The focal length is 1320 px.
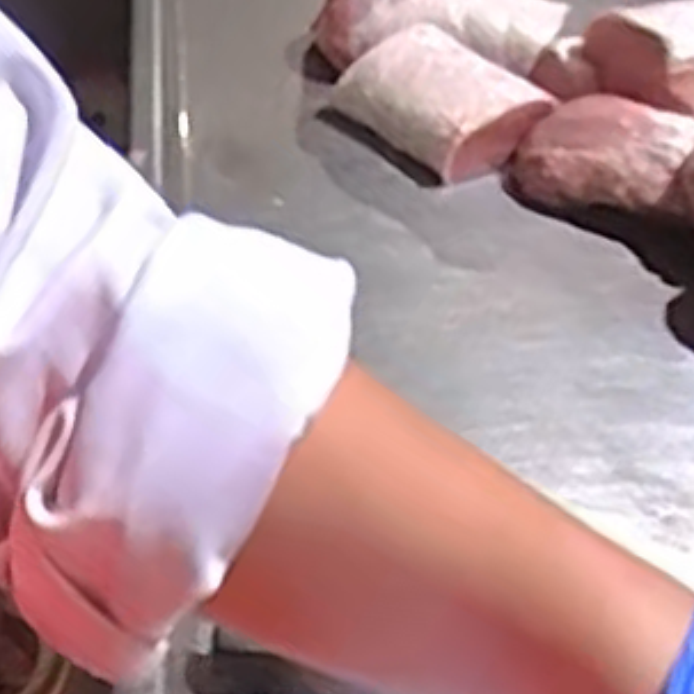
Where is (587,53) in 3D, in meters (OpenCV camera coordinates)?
(0.200, -0.245, 1.145)

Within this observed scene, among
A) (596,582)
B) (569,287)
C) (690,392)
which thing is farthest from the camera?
(569,287)

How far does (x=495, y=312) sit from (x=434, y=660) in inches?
26.30

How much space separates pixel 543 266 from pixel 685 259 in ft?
0.344

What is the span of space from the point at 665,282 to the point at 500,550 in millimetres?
733

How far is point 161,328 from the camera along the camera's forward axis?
0.345 meters

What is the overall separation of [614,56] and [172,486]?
880 mm

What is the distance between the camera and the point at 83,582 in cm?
34.3

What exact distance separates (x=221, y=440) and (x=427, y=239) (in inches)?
29.73

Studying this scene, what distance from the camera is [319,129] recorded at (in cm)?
116.7

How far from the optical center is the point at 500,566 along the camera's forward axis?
12.97 inches

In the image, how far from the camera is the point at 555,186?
1.083 meters

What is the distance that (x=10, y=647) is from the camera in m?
1.349

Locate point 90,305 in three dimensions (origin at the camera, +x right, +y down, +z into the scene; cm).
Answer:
(-6.9, -1.1, 35.2)

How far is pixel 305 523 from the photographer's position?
0.352 metres

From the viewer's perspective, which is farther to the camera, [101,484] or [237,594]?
[237,594]

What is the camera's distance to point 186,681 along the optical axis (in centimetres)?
68.9

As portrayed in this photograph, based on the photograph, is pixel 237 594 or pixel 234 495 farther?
pixel 237 594

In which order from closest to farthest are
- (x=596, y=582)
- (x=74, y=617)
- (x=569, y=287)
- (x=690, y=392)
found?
(x=596, y=582) < (x=74, y=617) < (x=690, y=392) < (x=569, y=287)

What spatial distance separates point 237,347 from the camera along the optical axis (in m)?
0.345

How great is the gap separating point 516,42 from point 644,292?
289 mm

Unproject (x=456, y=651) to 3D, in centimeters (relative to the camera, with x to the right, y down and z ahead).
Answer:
(2.8, 7.8, 33.4)

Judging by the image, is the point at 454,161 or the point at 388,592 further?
the point at 454,161
